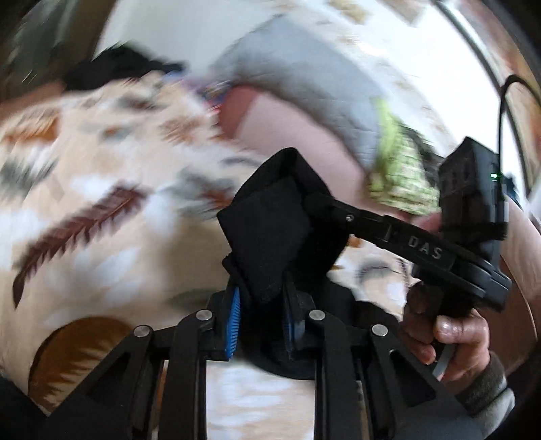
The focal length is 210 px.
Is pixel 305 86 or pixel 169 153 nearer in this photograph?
pixel 169 153

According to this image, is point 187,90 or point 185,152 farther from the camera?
point 187,90

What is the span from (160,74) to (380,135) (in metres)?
0.726

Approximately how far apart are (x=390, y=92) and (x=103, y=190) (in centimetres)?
96.2

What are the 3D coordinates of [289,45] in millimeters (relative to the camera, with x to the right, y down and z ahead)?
(90, -537, 466)

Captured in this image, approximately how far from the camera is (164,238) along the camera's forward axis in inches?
8.79

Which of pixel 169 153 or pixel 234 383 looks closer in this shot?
pixel 234 383

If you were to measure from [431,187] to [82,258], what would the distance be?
885mm

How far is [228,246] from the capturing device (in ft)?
0.895

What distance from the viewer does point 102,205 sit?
200 mm

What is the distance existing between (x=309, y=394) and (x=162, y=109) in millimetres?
627

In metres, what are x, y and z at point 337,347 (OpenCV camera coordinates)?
(0.027, 0.043, 0.058)

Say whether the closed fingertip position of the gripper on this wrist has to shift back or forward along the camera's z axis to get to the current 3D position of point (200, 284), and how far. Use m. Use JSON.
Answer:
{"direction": "forward", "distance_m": 0.082}

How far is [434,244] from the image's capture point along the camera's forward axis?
74mm

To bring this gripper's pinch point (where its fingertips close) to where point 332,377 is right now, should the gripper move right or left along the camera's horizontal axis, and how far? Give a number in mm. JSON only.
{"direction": "right", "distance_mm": 22}

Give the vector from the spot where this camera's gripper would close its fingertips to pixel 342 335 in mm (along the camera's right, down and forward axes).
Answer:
(30, 7, -67)

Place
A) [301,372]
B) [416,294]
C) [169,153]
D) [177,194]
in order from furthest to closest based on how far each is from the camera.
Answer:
[169,153]
[177,194]
[301,372]
[416,294]

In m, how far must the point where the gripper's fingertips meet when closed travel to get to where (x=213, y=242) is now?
0.147

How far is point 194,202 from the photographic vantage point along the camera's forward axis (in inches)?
11.57

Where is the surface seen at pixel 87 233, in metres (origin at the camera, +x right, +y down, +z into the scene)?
(-0.186, 0.013, 0.167)

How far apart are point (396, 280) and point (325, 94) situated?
550mm

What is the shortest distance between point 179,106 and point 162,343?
0.564 m

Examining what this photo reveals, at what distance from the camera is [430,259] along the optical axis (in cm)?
7.4

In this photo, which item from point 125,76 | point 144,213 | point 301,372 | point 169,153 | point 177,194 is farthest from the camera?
point 125,76

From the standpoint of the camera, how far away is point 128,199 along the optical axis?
229 mm

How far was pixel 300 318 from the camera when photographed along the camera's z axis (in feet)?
0.256

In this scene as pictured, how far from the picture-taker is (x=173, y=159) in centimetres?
33.8
